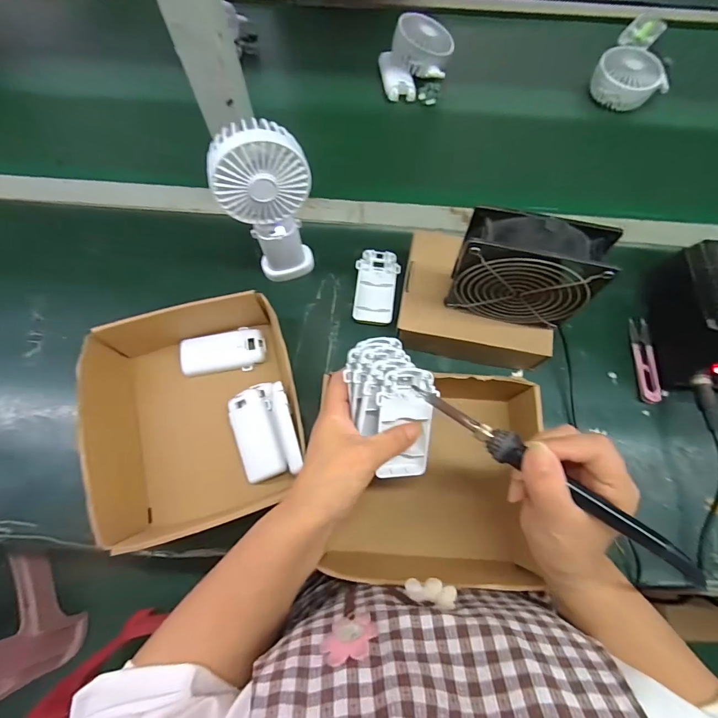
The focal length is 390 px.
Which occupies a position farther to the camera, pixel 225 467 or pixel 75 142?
pixel 75 142

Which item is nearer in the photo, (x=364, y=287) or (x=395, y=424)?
(x=395, y=424)

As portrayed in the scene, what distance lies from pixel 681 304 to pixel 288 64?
27.58 inches

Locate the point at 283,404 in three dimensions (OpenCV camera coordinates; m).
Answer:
(-0.075, 0.045, 0.389)

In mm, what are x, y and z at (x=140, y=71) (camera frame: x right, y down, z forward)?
(-419, -552, 750)

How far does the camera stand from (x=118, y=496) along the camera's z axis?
1.185ft

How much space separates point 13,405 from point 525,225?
1.865 feet

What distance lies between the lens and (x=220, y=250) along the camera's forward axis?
1.821 feet

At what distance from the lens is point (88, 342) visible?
386 millimetres

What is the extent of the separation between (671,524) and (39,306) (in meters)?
0.754

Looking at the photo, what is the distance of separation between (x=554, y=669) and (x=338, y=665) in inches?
5.42

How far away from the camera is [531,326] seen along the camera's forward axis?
0.415m

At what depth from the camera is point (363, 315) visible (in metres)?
0.466

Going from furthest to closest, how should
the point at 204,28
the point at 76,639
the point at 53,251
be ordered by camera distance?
the point at 76,639 → the point at 53,251 → the point at 204,28

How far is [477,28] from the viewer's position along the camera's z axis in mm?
660

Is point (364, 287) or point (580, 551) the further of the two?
point (364, 287)

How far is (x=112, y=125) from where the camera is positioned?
2.155 feet

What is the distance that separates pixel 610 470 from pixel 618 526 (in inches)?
1.45

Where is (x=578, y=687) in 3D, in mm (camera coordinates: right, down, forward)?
(134, 201, 239)

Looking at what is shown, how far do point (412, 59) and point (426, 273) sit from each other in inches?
14.59

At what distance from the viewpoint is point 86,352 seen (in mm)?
385

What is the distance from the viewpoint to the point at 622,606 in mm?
303

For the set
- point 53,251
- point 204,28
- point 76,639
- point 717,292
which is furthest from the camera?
point 76,639
